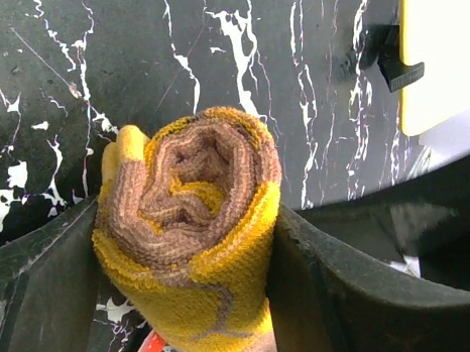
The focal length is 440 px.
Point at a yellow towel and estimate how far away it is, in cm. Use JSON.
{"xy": [193, 226], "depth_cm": 12.4}
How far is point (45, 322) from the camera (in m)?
0.10
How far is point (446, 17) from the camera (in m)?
0.33
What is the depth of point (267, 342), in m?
0.14
